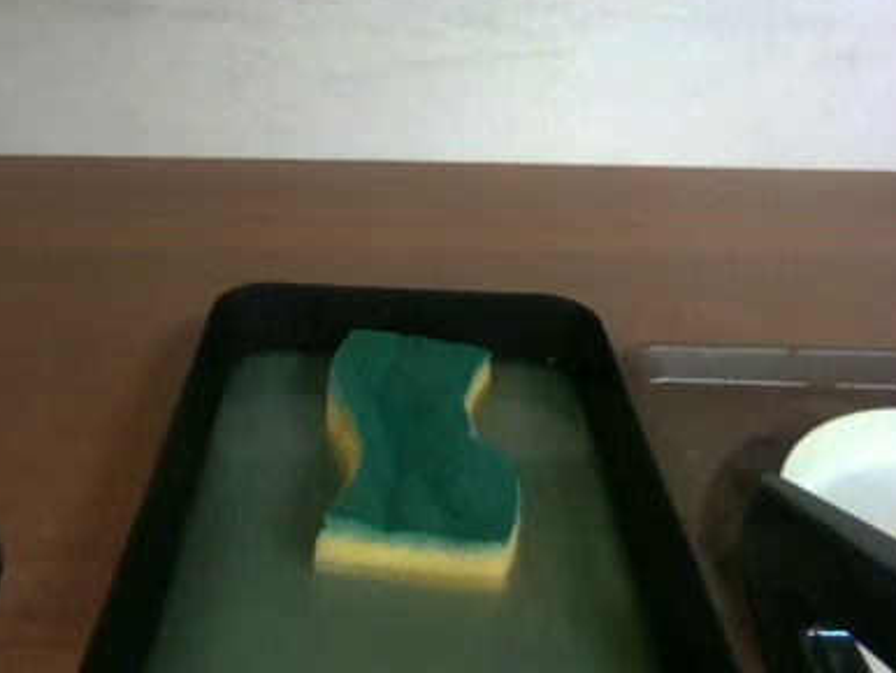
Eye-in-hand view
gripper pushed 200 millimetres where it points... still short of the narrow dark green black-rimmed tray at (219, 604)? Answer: No.
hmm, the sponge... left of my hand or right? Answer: Right.
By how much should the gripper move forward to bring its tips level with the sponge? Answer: 129 millimetres.
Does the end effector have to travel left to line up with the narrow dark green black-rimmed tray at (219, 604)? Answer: Yes.
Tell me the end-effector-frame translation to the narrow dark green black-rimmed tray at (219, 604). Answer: 53 millimetres left, 152 millimetres down, 111 millimetres forward.
